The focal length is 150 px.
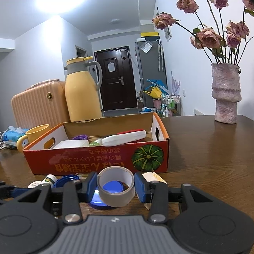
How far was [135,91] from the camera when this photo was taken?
4.548 meters

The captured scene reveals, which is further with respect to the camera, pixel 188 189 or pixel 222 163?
pixel 222 163

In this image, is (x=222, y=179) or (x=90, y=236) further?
(x=222, y=179)

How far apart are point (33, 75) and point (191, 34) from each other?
301.7cm

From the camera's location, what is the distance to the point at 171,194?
3.42 inches

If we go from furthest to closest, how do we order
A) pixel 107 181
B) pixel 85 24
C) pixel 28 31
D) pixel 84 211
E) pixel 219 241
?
pixel 85 24 → pixel 28 31 → pixel 84 211 → pixel 107 181 → pixel 219 241

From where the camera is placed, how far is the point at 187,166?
27.5 cm

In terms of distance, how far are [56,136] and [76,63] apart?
302mm

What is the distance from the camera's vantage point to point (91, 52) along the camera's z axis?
4.224 m

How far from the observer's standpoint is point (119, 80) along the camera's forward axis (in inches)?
177.37

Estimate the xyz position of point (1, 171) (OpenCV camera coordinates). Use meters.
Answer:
(-0.396, 0.131, 0.314)

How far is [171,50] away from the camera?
1.973 metres

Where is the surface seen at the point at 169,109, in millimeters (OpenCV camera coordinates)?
(604, -260, 2006)

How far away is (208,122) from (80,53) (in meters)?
4.052

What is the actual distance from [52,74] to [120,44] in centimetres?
261.1

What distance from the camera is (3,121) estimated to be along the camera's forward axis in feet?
9.725

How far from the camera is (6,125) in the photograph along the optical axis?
2.989m

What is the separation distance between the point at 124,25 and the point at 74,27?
1.434 metres

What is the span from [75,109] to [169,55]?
7.252 feet

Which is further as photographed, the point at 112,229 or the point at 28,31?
the point at 28,31

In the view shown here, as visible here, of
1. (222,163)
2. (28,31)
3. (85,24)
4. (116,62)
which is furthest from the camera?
(116,62)

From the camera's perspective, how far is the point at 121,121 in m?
0.468

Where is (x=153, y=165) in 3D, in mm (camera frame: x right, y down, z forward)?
(50, 70, 260)
